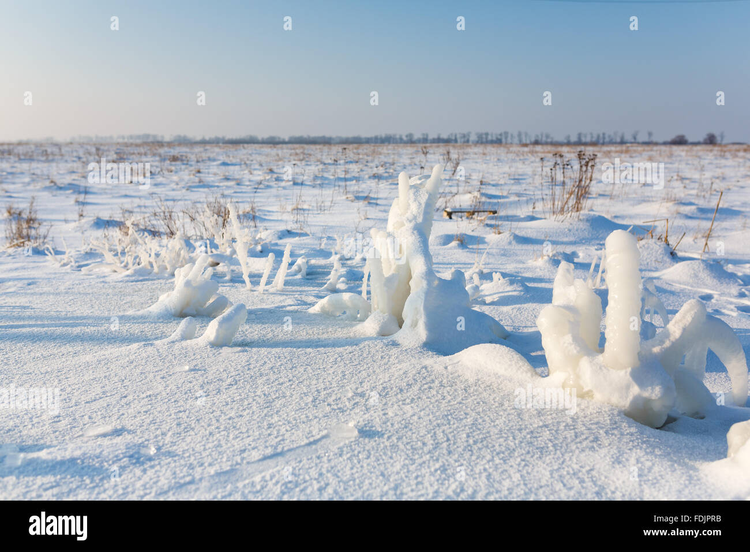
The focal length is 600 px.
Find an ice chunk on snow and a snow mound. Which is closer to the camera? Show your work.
Ice chunk on snow: pixel (417, 279), depth ≈ 117.9 cm
Snow mound: pixel (492, 362), depth ≈ 99.3 cm
Compare the depths: 99.3 < 117.9
Closer: snow mound
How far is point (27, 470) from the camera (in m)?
0.744
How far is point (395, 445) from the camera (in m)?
0.794
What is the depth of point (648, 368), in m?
0.876
